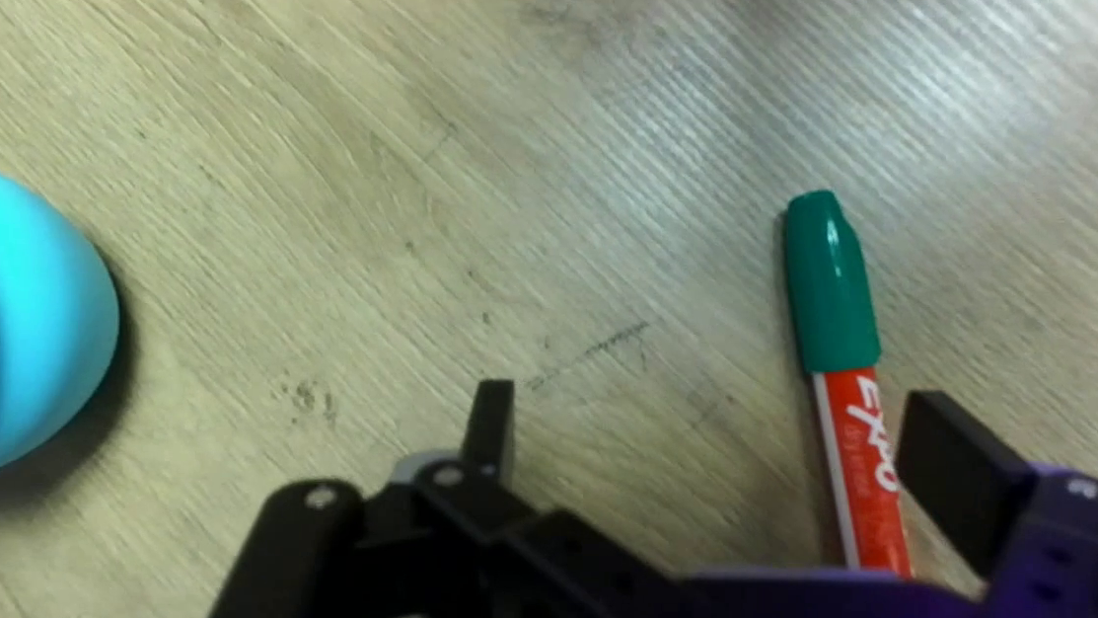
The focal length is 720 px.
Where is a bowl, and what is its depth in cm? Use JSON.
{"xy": [19, 296], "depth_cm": 19.4}
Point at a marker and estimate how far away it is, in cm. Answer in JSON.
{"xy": [830, 296], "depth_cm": 19.9}
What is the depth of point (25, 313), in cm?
19.5
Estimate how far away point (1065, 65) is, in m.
0.202
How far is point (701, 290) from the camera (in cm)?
21.8
